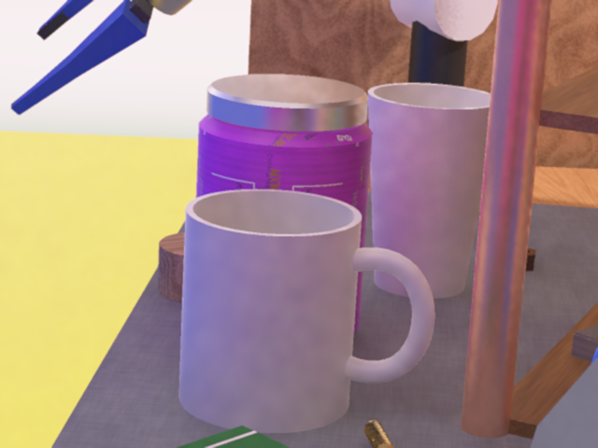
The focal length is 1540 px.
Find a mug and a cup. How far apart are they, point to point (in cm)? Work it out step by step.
Mug: pixel (282, 310), depth ≈ 65.1 cm
Cup: pixel (427, 178), depth ≈ 83.2 cm
Gap across the image ≈ 9.8 cm
Depth gap = 83.2 - 65.1 = 18.1 cm
Straight-line distance = sqrt(gap across the image^2 + depth gap^2) = sqrt(9.8^2 + 18.1^2) = 20.6 cm
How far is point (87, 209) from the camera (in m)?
4.319
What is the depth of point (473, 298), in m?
0.666
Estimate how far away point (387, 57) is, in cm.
117.8
